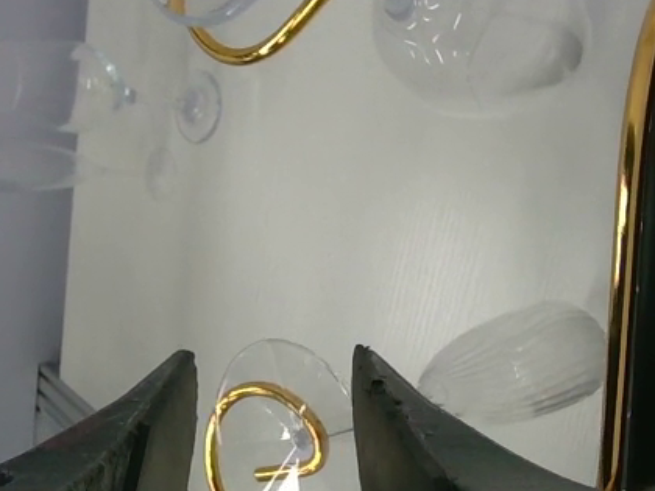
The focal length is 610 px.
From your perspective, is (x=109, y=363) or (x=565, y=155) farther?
(x=109, y=363)

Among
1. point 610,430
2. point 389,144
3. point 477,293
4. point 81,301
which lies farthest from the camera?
point 81,301

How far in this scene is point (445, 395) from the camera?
0.450 metres

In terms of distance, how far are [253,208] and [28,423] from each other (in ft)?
1.981

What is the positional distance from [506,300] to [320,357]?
17.9 cm

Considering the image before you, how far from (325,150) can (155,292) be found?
0.291m

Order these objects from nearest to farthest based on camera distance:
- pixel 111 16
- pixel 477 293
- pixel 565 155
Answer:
pixel 565 155 < pixel 477 293 < pixel 111 16

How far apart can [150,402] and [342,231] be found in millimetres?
411

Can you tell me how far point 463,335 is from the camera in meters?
0.439

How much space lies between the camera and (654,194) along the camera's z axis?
11.1 centimetres

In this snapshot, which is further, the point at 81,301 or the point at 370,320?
the point at 81,301

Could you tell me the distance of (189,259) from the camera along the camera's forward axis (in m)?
0.645

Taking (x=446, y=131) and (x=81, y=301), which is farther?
(x=81, y=301)

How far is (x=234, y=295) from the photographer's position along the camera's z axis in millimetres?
599

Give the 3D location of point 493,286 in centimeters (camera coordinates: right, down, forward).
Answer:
(11.3, 2.8, 42.4)

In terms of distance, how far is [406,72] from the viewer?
1.530ft

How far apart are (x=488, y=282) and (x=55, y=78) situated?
0.383 m

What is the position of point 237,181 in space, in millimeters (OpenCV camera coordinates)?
(-87, -61, 591)

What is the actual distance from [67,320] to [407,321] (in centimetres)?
56.5

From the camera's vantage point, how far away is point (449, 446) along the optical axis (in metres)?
0.088

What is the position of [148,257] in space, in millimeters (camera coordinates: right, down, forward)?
(-207, 15, 696)

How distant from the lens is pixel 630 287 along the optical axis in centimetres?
11.3

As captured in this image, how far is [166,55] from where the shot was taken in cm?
65.9
